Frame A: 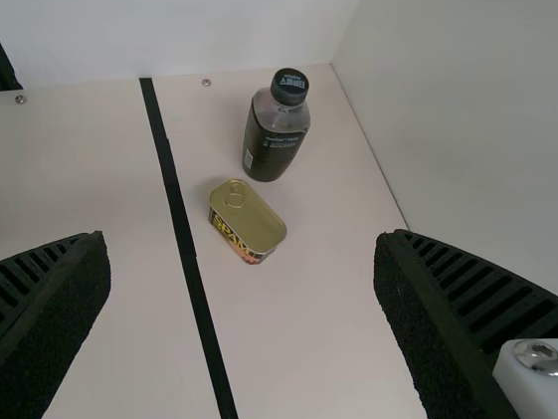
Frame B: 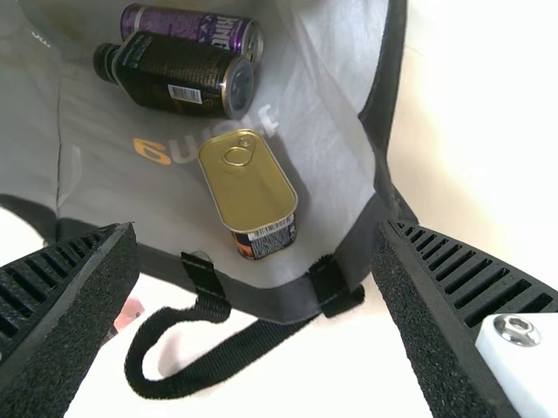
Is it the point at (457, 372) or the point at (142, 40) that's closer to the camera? The point at (457, 372)
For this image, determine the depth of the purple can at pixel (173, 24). 13 in
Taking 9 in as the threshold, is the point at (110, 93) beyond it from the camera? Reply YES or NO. YES
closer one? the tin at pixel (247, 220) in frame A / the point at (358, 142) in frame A The tin at pixel (247, 220) in frame A
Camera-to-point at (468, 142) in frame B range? 12 in
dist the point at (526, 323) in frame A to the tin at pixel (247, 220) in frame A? 16 in
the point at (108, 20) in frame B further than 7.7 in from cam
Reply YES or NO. YES
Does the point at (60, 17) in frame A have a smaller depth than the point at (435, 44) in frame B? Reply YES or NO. NO
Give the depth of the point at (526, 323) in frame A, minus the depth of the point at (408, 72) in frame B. -11 in
